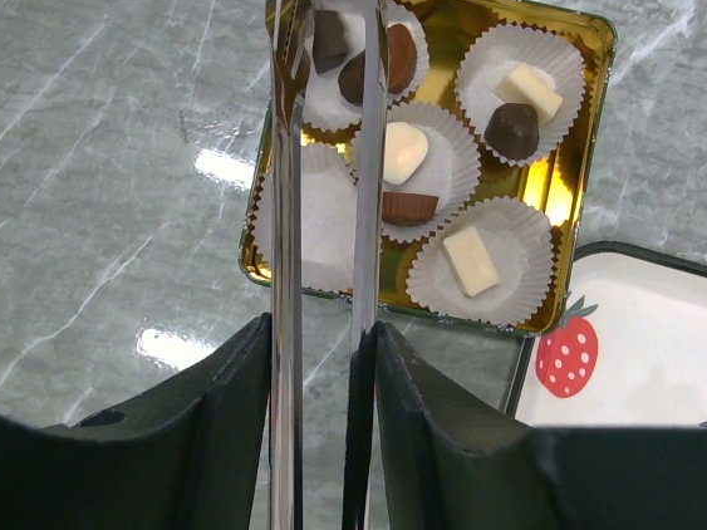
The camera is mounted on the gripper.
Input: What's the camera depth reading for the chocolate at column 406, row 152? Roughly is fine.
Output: About 11 inches
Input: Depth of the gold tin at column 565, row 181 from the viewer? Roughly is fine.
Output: About 11 inches
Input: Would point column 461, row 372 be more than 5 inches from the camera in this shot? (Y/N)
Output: Y
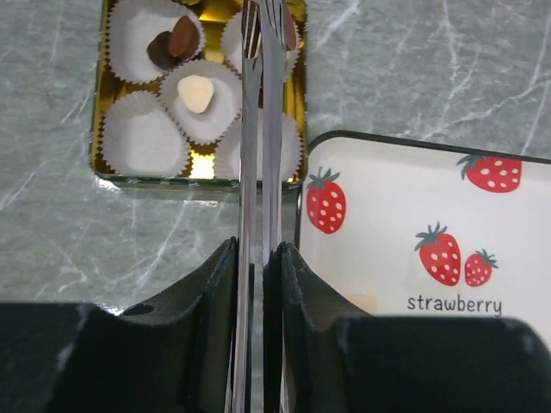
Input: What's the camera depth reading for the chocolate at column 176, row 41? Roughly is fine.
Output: About 12 inches
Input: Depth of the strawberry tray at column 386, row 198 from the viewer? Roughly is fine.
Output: About 13 inches
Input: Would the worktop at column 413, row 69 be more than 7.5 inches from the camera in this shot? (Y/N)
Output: Y
